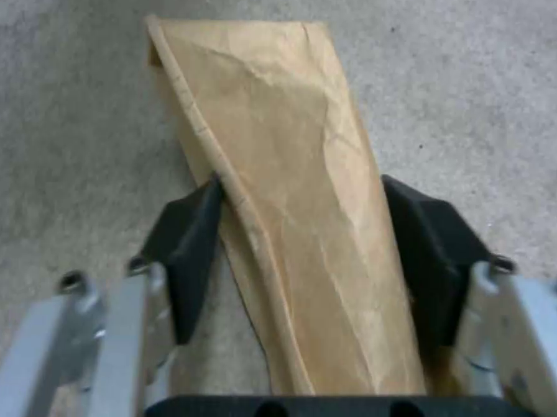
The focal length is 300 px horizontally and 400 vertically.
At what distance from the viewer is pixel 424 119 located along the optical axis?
0.197 metres

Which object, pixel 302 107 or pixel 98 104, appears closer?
pixel 302 107

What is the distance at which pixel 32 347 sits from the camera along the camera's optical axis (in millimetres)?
61

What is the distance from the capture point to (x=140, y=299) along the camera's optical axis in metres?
0.070

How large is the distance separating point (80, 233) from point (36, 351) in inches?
3.72

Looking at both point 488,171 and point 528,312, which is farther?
point 488,171

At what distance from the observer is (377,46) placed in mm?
216

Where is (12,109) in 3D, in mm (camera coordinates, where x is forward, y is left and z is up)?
(161, 143, 40)

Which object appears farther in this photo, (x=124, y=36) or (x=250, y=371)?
(x=124, y=36)

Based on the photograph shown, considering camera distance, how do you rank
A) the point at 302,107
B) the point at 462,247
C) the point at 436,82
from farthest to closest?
the point at 436,82 > the point at 302,107 > the point at 462,247

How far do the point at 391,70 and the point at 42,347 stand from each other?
217mm

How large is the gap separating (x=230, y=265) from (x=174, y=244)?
5.7 cm

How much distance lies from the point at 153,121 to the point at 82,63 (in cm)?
5.4

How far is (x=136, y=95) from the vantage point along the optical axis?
6.84 inches

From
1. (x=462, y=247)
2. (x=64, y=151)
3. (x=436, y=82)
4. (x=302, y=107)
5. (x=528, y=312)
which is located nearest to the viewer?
(x=528, y=312)

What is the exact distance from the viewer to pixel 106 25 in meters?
0.190

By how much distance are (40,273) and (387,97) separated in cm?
20.6

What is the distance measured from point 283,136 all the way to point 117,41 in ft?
0.444

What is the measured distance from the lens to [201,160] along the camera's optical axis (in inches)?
5.20

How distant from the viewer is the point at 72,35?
18.3cm

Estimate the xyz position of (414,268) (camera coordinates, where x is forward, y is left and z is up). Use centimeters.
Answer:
(9.9, -4.5, -1.5)

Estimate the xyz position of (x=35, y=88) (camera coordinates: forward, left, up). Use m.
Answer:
(0.167, 0.136, 0.050)

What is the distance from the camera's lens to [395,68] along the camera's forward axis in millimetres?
211
